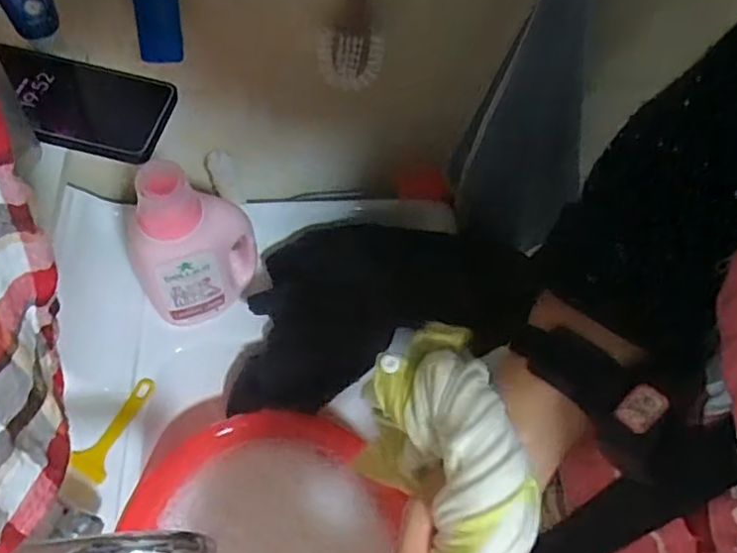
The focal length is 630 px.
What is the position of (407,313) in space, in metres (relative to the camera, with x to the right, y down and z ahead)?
(0.039, 0.037, 0.673)

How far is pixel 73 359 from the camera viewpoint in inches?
25.26

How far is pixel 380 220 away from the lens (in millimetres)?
792

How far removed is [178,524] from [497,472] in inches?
16.17

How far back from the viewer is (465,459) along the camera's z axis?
1.220 feet

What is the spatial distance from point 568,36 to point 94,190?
0.552m

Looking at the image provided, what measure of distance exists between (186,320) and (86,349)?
110mm

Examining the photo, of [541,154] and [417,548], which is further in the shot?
[541,154]

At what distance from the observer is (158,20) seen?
1.546ft

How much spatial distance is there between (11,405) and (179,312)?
44.8 centimetres

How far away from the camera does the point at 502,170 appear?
743 mm

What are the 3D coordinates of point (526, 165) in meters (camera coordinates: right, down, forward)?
(0.180, -0.129, 0.741)

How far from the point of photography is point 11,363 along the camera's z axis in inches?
8.85

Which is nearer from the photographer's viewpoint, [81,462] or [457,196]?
[81,462]

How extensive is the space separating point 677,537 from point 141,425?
0.499 meters

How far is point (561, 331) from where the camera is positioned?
16.47 inches

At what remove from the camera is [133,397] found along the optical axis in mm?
674

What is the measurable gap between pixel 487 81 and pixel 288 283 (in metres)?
0.310

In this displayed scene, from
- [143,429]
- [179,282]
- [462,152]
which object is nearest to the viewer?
[179,282]

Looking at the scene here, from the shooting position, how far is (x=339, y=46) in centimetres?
53.0

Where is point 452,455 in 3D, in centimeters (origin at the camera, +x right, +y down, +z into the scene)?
(4.6, 10.0, 37.6)

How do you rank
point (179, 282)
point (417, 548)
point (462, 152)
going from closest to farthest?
point (417, 548)
point (179, 282)
point (462, 152)

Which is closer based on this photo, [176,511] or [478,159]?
[176,511]
